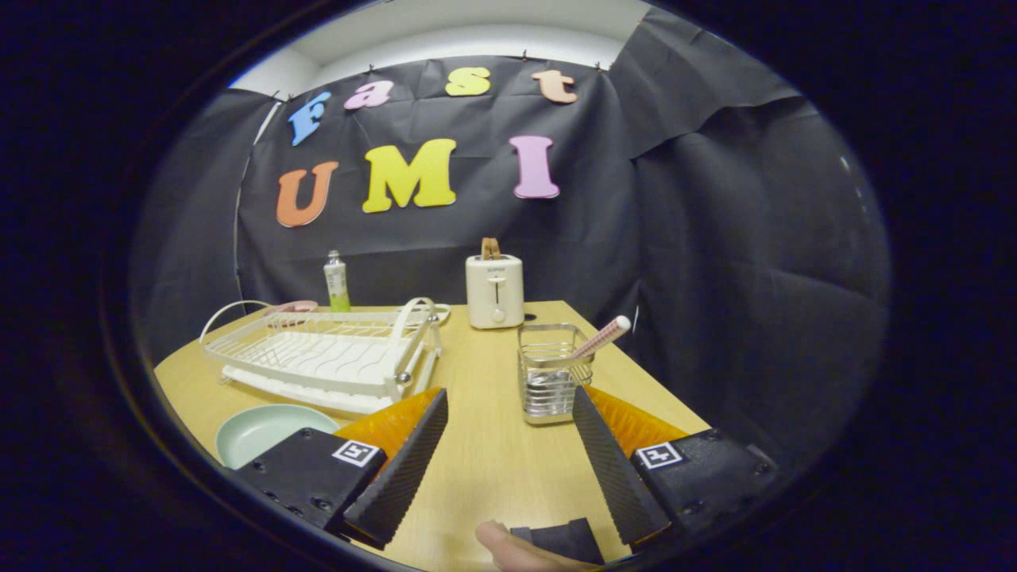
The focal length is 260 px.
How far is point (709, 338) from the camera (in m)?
0.535
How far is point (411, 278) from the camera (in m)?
0.831
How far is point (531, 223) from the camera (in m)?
0.878
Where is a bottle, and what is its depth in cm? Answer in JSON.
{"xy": [337, 280], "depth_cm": 55.5}
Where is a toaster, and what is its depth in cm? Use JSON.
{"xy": [495, 290], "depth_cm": 53.4}
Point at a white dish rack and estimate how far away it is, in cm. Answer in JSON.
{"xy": [318, 353], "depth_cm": 35.0}
